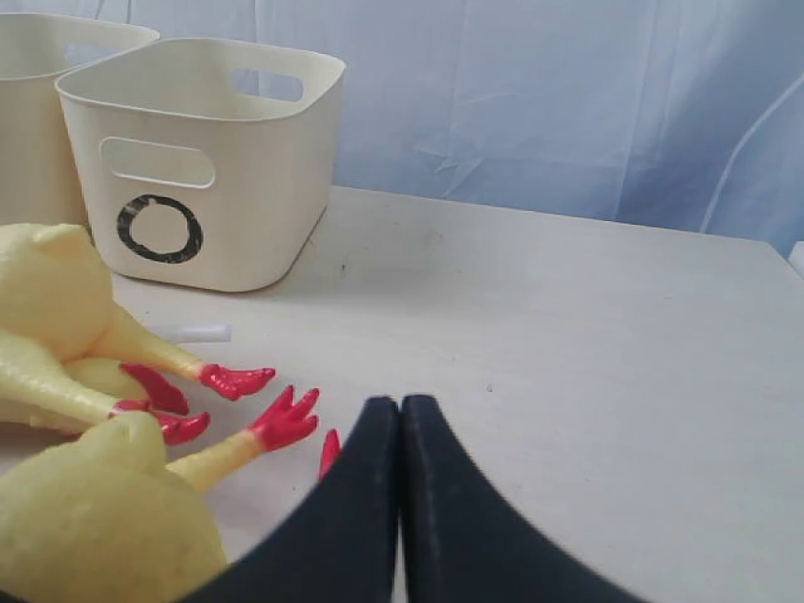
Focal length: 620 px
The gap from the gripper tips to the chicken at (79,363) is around 261mm.
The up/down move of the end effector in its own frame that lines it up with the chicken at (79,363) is 83mm down.
